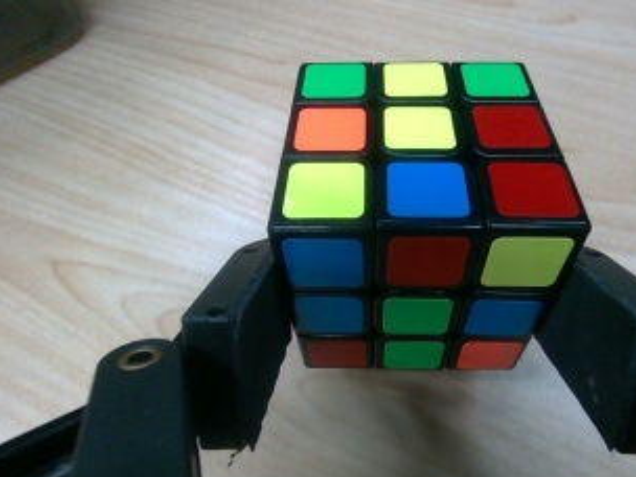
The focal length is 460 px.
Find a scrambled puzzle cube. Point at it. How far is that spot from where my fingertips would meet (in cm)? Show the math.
Where the fingertips would meet: pixel (405, 277), depth: about 11.2 cm
Scrambled puzzle cube: pixel (429, 226), depth: about 7.0 cm
Forward = object depth - fingertip depth = 7.0 - 11.2 = -4.2 cm
Right of the fingertips: about 0.0 cm
Down from the fingertips: about -1.0 cm
Distance = sqrt(forward^2 + right^2 + down^2) = sqrt((-4.2)^2 + 0.0^2 + (-1.0)^2) = 4.3 cm
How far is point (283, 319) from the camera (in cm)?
8.9
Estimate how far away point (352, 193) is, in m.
0.074
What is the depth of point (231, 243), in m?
0.161
